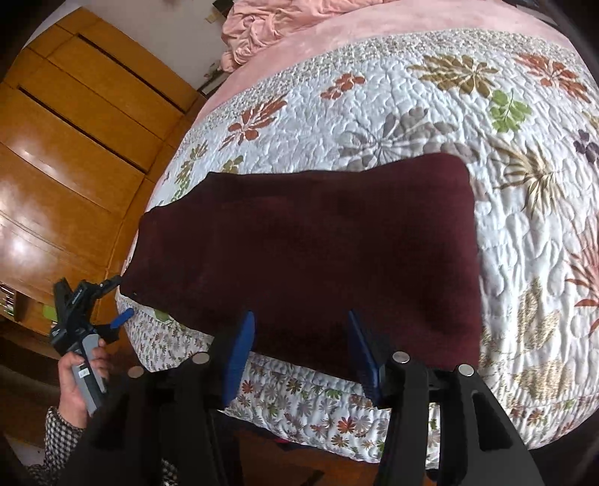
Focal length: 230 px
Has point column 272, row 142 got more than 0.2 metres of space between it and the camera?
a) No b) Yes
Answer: b
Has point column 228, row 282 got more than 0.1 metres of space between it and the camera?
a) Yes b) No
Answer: a
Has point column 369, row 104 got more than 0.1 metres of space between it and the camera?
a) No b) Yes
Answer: b
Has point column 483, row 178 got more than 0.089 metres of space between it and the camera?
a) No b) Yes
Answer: b
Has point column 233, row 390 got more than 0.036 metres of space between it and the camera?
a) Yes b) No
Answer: a
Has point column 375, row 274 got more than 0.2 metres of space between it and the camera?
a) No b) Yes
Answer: a
